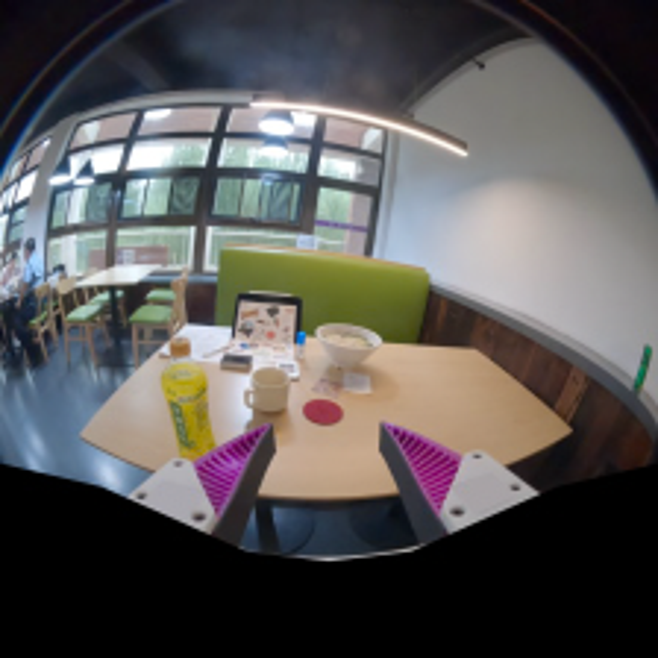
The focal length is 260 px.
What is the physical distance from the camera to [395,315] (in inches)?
64.48

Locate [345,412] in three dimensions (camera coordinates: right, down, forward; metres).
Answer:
(0.033, 0.197, 0.571)

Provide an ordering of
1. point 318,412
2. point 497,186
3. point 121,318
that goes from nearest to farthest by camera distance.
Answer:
point 318,412
point 497,186
point 121,318

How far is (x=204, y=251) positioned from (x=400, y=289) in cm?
257.9

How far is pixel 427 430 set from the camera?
0.528 m

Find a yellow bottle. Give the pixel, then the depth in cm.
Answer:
(186,403), 30.2 cm

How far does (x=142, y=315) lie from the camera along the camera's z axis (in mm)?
1725

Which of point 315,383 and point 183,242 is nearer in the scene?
point 315,383

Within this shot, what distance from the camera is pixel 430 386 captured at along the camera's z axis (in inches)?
29.16

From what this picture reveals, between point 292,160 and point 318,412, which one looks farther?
point 292,160

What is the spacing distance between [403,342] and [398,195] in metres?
2.152

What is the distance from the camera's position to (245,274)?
4.612 ft

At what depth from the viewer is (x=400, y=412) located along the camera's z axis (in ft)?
1.936

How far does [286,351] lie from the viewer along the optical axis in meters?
0.845

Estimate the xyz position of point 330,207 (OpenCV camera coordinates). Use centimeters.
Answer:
(-0.3, -165.3, 325.7)

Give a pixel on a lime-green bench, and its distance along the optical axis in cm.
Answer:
(353, 289), 153.9 cm

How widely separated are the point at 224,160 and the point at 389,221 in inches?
93.19

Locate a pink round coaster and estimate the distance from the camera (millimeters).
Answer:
(324,415), 550 millimeters

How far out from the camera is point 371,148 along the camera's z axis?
2.988 m

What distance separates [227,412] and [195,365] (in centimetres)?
21.1
